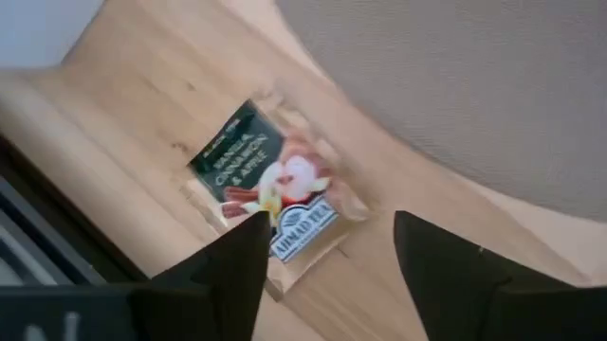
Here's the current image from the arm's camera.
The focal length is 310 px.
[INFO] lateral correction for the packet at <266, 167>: Left: 1.1 in.
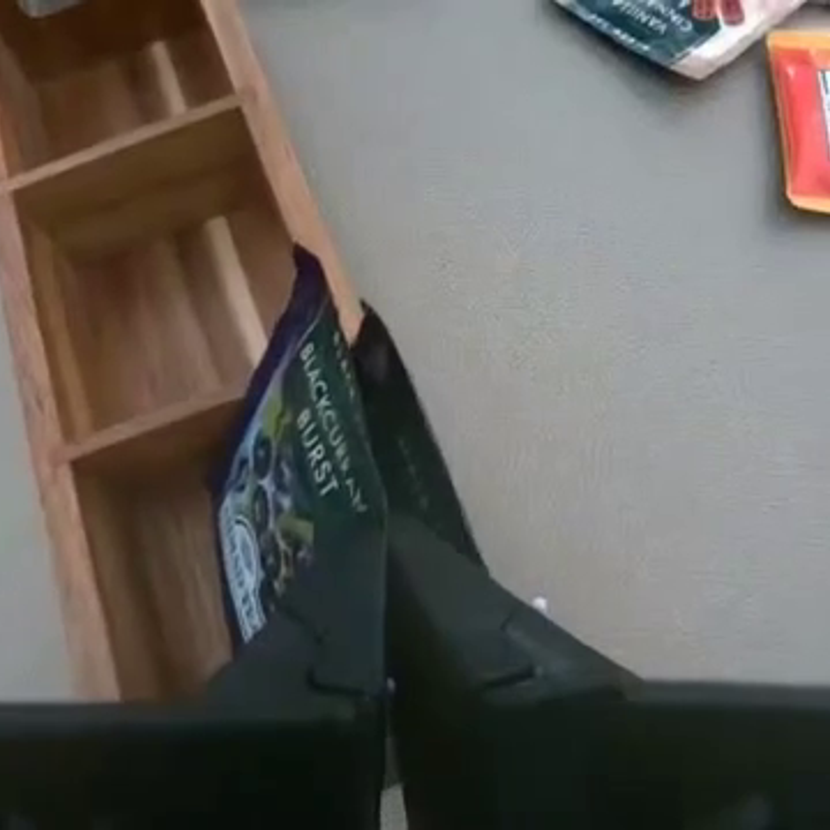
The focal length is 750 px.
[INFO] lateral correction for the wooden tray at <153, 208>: Left: 2.1 in.
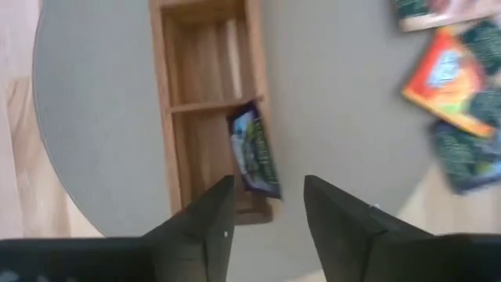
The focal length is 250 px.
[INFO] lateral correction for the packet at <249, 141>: Left: 0.4 in.
